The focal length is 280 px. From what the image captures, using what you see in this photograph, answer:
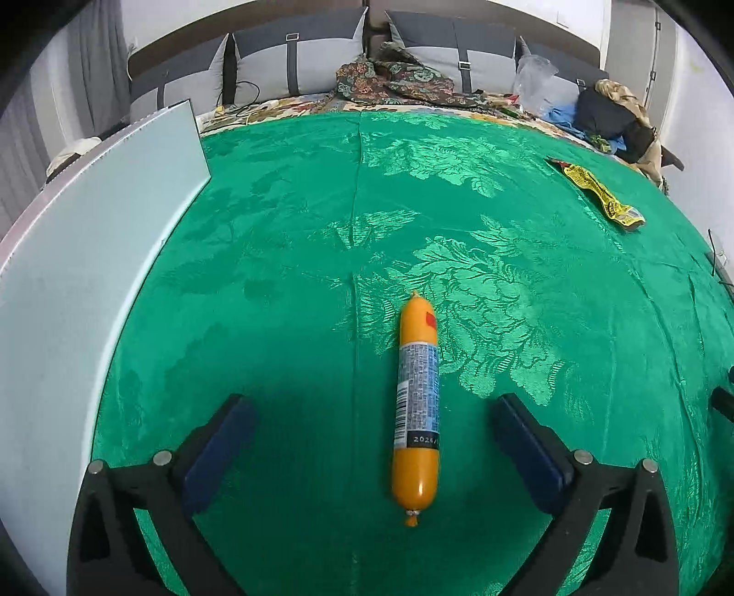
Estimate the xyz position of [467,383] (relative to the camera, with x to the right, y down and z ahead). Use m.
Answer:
(0.043, 0.030, 0.119)

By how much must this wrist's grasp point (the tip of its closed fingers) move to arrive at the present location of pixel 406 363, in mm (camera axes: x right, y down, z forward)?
(14, -16, -19)

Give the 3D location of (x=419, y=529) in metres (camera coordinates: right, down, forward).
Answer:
(0.018, 0.081, 0.083)

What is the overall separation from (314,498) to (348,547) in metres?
0.024

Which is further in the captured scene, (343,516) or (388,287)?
(388,287)

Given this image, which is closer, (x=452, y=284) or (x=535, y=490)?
(x=535, y=490)

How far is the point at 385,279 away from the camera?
15.6 centimetres

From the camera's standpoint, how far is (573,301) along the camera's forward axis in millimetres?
147

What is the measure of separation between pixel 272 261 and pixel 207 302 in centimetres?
4.8

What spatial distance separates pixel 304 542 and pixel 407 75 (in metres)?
1.187

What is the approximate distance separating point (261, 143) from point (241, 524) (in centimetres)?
39.6

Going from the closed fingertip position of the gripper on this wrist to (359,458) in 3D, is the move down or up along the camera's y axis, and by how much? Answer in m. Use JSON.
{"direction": "down", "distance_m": 0.021}

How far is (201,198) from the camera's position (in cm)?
22.5

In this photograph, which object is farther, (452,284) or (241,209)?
(241,209)

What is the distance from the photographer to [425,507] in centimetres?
8.8

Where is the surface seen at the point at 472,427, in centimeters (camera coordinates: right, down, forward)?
(4.3, 4.7, 10.7)

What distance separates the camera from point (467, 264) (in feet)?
0.534

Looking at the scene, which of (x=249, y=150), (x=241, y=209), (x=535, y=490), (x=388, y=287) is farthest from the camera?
(x=249, y=150)

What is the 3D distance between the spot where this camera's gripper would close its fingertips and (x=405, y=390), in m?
0.030

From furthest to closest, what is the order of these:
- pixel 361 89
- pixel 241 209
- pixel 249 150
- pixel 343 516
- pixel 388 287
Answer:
pixel 361 89
pixel 249 150
pixel 241 209
pixel 388 287
pixel 343 516

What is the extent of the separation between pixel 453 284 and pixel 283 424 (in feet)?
0.372

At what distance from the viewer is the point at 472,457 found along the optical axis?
9.9cm

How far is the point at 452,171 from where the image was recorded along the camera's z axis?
0.239m

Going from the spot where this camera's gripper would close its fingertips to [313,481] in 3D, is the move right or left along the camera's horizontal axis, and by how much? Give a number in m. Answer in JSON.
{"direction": "left", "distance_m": 0.022}

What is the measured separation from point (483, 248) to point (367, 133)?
0.791 ft

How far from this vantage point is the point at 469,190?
21.8 cm

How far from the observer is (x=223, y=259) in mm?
170
